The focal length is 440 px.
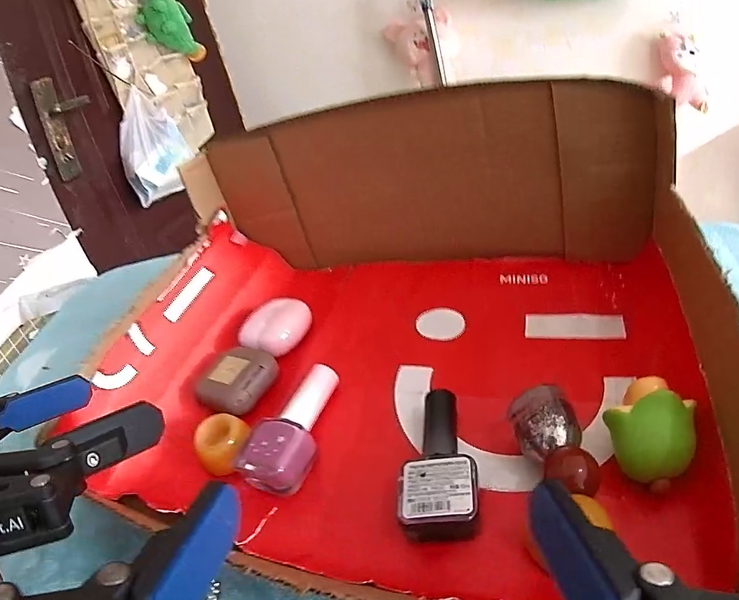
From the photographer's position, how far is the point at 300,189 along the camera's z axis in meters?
0.353

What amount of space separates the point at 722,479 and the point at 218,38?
1.652 meters

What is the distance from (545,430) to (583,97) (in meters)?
0.208

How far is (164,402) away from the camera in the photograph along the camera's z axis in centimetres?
27.2

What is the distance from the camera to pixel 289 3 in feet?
3.783

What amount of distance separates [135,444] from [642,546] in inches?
8.29

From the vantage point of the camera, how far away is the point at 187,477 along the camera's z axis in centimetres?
23.1

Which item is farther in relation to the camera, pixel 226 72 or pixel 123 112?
pixel 226 72

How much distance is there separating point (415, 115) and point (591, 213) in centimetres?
14.0

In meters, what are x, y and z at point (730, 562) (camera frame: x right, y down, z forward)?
(0.133, 0.089, 0.097)

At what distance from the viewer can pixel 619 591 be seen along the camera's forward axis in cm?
5.4

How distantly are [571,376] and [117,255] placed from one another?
1.021 m

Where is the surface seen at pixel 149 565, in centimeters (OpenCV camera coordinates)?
(-4.3, 4.9, 6.5)

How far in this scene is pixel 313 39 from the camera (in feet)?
3.990

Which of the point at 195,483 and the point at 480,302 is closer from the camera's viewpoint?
the point at 195,483

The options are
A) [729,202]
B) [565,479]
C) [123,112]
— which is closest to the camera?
[565,479]

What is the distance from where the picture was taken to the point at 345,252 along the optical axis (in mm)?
375

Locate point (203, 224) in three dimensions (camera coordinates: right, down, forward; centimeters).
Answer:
(-14.2, -6.8, 35.9)

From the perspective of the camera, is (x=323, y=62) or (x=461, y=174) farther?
(x=323, y=62)

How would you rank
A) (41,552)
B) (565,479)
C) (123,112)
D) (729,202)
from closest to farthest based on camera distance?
1. (565,479)
2. (41,552)
3. (123,112)
4. (729,202)

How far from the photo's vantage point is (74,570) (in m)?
0.188

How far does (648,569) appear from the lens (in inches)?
2.27

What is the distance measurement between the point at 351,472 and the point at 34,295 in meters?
0.777
